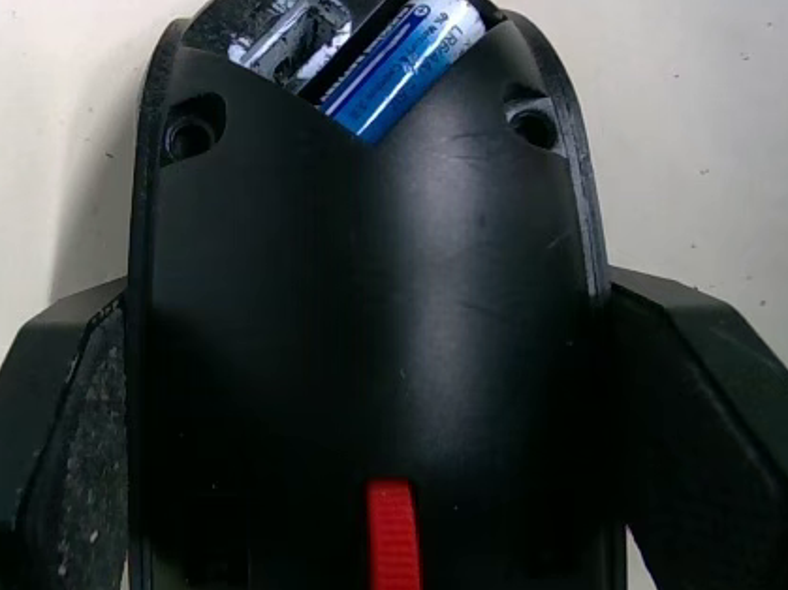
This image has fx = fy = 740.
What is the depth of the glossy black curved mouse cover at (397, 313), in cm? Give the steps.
Actual size ≈ 5.3 cm
Opposite edges: (128, 316), (598, 312)
Apparent size = √((598 − 128)² + (316 − 312)²) = 470 px
Distance from the camera = focal length × actual size ÷ apparent size = 740 × 5.3 ÷ 470 = 8.3 cm
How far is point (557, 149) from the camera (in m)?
0.09
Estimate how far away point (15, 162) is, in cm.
11.7
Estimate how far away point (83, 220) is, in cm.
11.4
